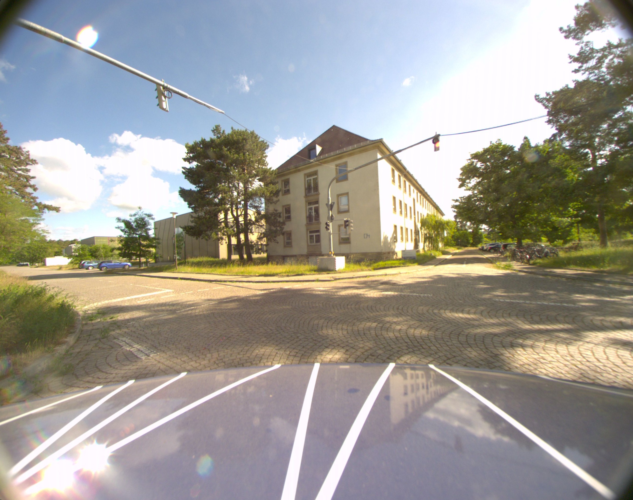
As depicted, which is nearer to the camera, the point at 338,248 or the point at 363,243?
the point at 363,243

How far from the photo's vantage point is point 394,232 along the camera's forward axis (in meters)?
26.2

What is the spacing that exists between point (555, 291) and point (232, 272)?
1647cm

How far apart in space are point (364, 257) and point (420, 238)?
70.4ft

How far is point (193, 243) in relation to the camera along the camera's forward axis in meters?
44.0

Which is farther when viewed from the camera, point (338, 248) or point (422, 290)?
point (338, 248)

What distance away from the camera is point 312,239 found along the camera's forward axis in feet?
91.6

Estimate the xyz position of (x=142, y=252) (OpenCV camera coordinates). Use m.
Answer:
(-20.69, -0.06, 26.17)

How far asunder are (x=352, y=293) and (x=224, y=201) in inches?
767

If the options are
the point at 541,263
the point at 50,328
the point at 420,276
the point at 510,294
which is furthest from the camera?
the point at 541,263

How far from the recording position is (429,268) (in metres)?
16.8

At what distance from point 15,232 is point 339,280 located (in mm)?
32380

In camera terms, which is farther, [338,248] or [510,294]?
[338,248]

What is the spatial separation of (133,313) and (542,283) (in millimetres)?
14516

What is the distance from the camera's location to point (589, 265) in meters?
11.5

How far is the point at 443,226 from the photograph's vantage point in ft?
117

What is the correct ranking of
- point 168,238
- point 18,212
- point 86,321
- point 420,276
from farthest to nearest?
point 168,238, point 18,212, point 420,276, point 86,321

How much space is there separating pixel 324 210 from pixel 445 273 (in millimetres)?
15999

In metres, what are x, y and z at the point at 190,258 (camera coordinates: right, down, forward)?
(-21.52, 1.01, 37.55)

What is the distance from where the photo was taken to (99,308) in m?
7.78

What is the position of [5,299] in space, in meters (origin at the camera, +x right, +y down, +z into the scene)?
(-8.50, 1.28, 6.06)

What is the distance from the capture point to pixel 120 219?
2627 cm

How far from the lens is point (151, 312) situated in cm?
678
